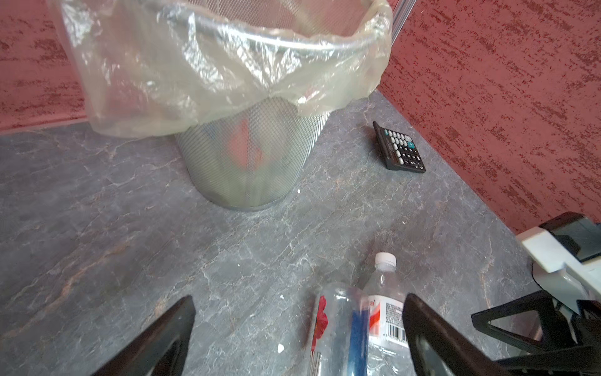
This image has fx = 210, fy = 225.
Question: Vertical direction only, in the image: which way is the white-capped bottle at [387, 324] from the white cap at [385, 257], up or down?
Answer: Down

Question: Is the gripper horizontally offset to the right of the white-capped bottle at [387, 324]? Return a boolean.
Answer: False

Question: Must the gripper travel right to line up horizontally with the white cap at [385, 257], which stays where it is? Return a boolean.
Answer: True

